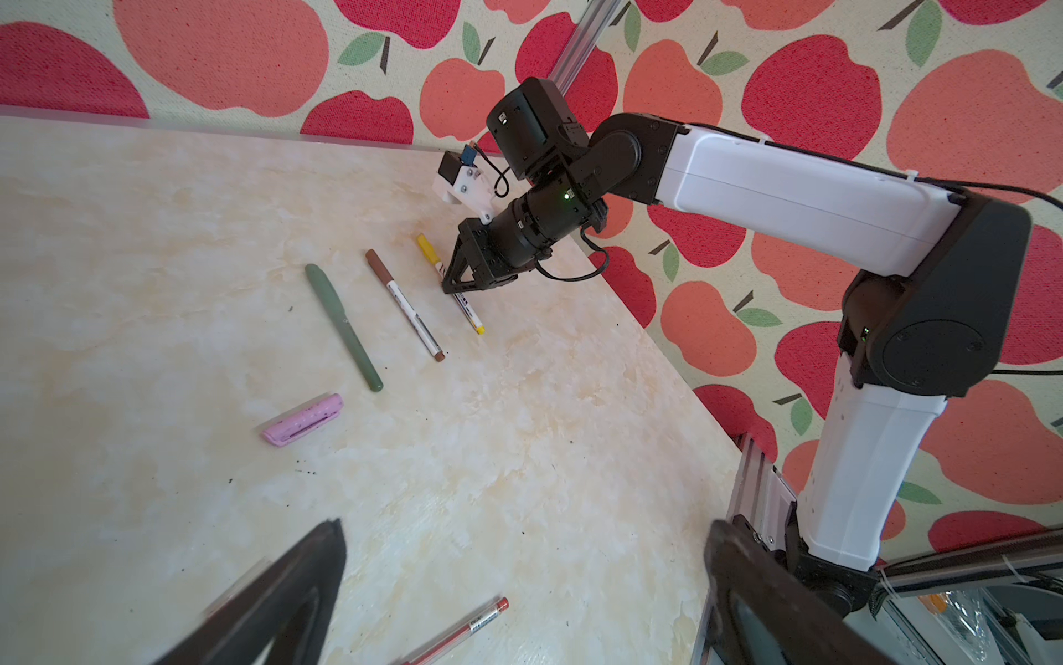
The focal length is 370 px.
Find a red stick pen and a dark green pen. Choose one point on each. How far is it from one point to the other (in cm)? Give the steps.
Red stick pen: at (460, 630), depth ≈ 27.5 cm
Dark green pen: at (344, 326), depth ≈ 35.3 cm
Difference across the image ≈ 24.4 cm
Depth difference = 35.3 - 27.5 = 7.8 cm
Distance = √(difference across the image² + depth difference²) = √(24.4² + 7.8²) = 25.6 cm
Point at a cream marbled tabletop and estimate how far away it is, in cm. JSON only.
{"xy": [144, 230], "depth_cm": 30.9}
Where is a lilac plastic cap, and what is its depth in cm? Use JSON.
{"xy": [303, 419], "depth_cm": 28.8}
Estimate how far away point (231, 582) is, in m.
0.227
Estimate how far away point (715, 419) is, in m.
0.678
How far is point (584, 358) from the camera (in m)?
0.557
